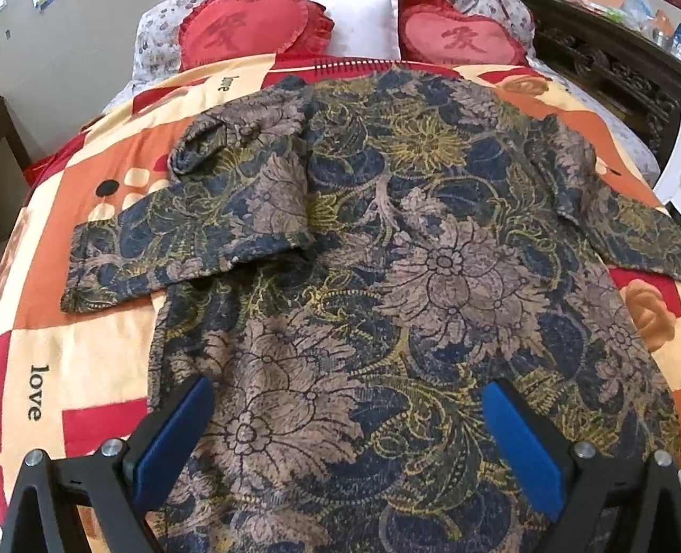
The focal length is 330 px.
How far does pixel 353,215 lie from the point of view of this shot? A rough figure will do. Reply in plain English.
291 millimetres or so.
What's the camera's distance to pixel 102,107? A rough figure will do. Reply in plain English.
About 1009 millimetres from the camera.
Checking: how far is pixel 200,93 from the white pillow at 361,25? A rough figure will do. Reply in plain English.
About 541 millimetres.
